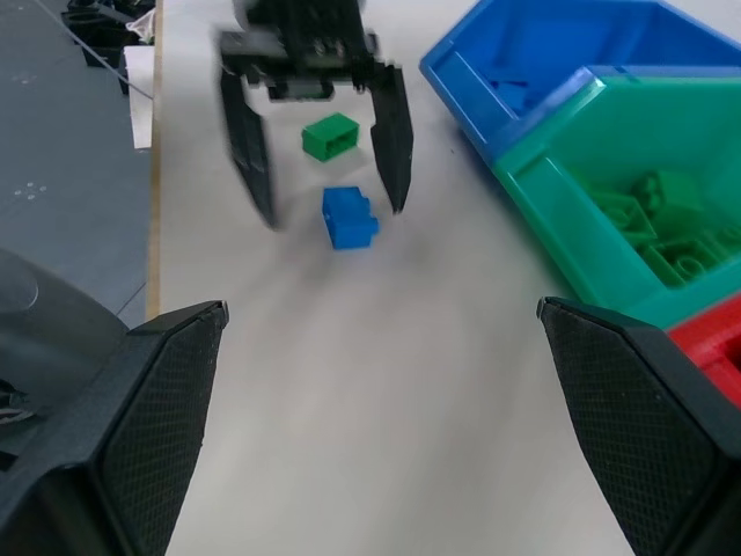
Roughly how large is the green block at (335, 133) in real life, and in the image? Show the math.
Actual size ≈ 3.7 cm
Opposite edges: (303, 150), (357, 123)
Apparent size = √((357 - 303)² + (150 - 123)²) = 60 px
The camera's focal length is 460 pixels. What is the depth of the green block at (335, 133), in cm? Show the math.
Distance from the camera = focal length · actual size / apparent size = 460 · 3.7 / 60 = 28.4 cm
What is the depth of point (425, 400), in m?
0.185
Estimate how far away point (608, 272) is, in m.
0.195
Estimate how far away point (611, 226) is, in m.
0.201
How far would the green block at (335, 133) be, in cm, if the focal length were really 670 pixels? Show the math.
Distance from the camera = focal length · actual size / apparent size = 670 · 3.7 / 60 = 41.3 cm
